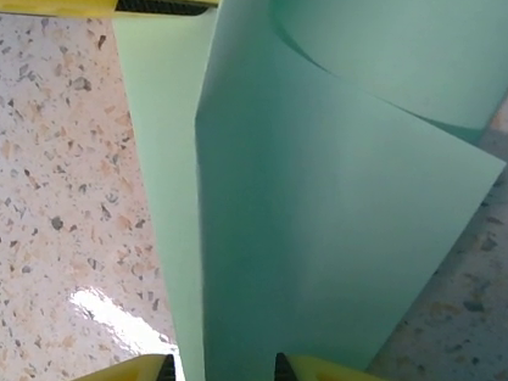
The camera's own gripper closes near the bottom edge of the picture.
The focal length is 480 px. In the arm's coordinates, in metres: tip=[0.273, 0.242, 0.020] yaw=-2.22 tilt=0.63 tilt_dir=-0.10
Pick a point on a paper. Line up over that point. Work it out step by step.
Paper: pixel (424, 1)
Going straight down, the gripper lands at: (245, 362)
Offset right in the picture ≈ 0.039 m
Offset up in the picture ≈ 0.072 m
Picture right, in the arm's axes = (cos(yaw), sin(yaw)) = (cos(-2.22), sin(-2.22)) = (-0.605, -0.797)
Picture up, in the arm's axes = (-sin(yaw), cos(yaw)) = (0.797, -0.605)
Move = offset right × picture right + offset up × picture up = 0.039 × (-0.605, -0.797) + 0.072 × (0.797, -0.605) = (0.034, -0.075) m
Goal = tip + move = (0.273, 0.242) + (0.034, -0.075) = (0.307, 0.167) m
Length of the move = √(0.034² + (-0.075)²) = 0.082 m
Lined up to begin with (within 0.02 m)? 0.082 ≥ 0.02, so no
